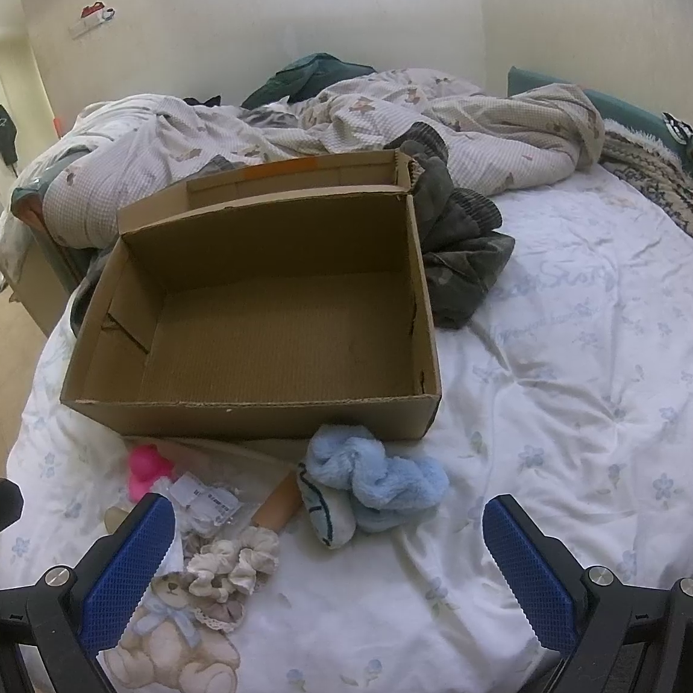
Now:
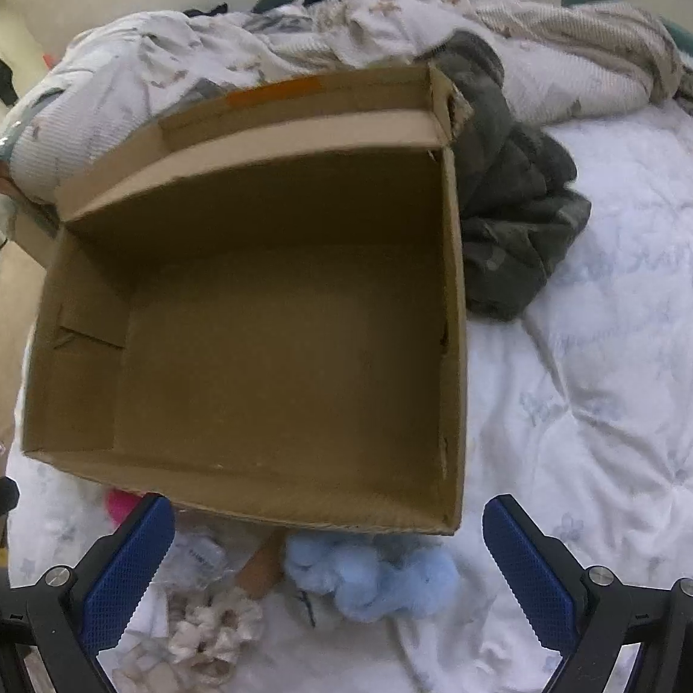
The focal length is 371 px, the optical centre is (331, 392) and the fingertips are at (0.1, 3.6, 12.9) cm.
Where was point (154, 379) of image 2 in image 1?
[177, 374]
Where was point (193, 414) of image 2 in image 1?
[212, 397]
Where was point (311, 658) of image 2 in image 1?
[326, 591]
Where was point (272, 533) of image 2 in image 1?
[284, 477]
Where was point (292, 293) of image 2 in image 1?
[295, 307]
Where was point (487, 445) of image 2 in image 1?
[453, 401]
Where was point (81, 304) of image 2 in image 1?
[125, 301]
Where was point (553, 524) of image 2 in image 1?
[517, 452]
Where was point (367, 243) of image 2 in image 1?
[351, 273]
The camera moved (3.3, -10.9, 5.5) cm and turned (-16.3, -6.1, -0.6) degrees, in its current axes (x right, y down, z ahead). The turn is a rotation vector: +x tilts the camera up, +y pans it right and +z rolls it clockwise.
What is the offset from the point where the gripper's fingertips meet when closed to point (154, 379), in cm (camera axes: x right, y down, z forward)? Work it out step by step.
In image 1: (177, 374)
Lens distortion: large, but it mostly cancels out here
Corrected for the turn = (177, 374) rotated by (16.3, 6.1, 0.6) degrees = (215, 265)
Shift in y = 265 - 379 = -114 px
Pixels from centre = 265 - 392 = -127 px
Depth = (focal length × move down - pixels from centre × move ahead) / shift = (371 × (-10.9) - (-127) × 5.5) / (-114) = (-4043.9 - (-698.5)) / (-114) = -3345.4 / (-114) = 29.3 cm
Right of the camera ≈ -15.2 cm
Down from the camera ≈ -1.1 cm
From the fingertips = (right, down, depth) - fingertips = (-15.2, -1.1, 29.3) - (0.1, 3.6, 12.9) = (-15.3, -4.7, 16.4) cm
Between the fingers? no
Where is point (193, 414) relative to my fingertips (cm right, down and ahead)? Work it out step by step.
In image 1: (212, 397)
Lens distortion: small
Corrected for the turn = (212, 397) rotated by (16.3, 6.1, 0.6) degrees = (251, 289)
Shift in y = 289 - 414 = -125 px
Pixels from centre = 289 - 392 = -103 px
Depth = (focal length × move down - pixels from centre × move ahead) / shift = (371 × (-10.9) - (-103) × 5.5) / (-125) = (-4043.9 - (-566.5)) / (-125) = -3477.4 / (-125) = 27.8 cm
Right of the camera ≈ -10.9 cm
Down from the camera ≈ 1.7 cm
From the fingertips = (right, down, depth) - fingertips = (-10.9, 1.7, 27.8) - (0.1, 3.6, 12.9) = (-11.0, -1.9, 14.9) cm
Between the fingers? no
